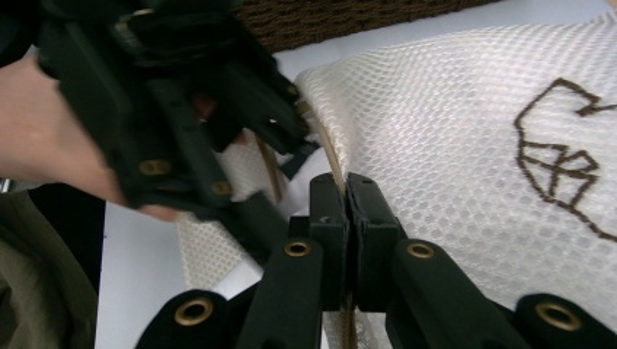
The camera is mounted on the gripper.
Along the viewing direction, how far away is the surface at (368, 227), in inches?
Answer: 3.0 in
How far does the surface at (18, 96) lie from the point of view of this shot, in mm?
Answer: 129 mm
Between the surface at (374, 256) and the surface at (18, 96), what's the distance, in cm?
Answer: 15.4 cm
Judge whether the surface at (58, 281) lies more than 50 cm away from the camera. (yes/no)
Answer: no
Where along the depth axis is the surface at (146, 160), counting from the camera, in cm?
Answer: 9.4 cm
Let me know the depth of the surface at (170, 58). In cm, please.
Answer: 11.3 cm
